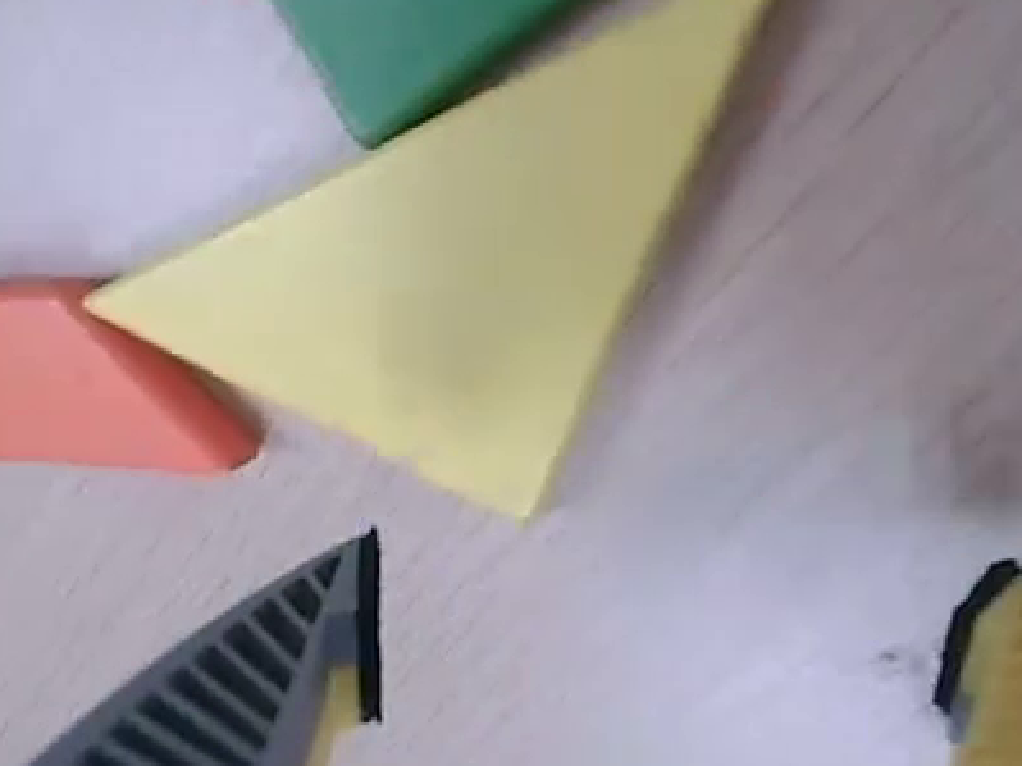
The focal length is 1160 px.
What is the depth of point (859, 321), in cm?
12.9
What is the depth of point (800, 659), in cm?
14.3
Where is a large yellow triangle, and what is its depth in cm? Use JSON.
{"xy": [434, 301], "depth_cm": 14.2}
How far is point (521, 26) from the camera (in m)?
0.126
